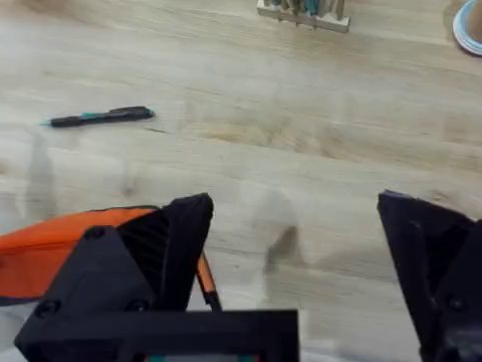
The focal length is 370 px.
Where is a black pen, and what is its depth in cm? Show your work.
Location: (131, 114)
Endpoints: (43, 122), (153, 111)
Size in pixels = √((153 − 43)² + (122 − 111)²) = 111 px
Actual size ≈ 14.9 cm
Distance = focal length × actual size ÷ size in pixels = 370 × 14.9 ÷ 111 = 49.7 cm
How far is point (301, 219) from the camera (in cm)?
44.1
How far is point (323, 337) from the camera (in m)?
0.408
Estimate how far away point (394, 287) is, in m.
0.420
